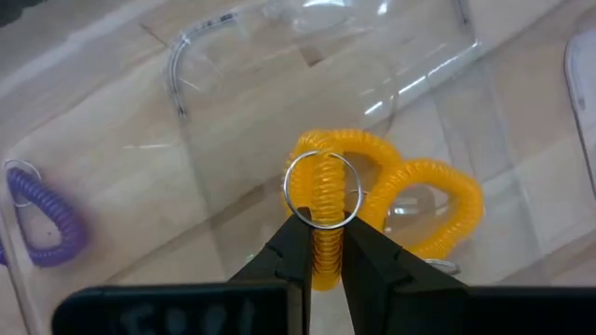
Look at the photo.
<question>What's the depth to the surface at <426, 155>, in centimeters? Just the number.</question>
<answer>14.3</answer>
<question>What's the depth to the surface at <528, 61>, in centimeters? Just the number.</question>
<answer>14.0</answer>
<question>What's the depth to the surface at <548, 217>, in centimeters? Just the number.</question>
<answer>14.0</answer>
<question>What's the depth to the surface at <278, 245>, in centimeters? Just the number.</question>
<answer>7.6</answer>
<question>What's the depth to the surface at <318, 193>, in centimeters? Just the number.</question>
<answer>10.4</answer>
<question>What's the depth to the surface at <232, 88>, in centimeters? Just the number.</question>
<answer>14.8</answer>
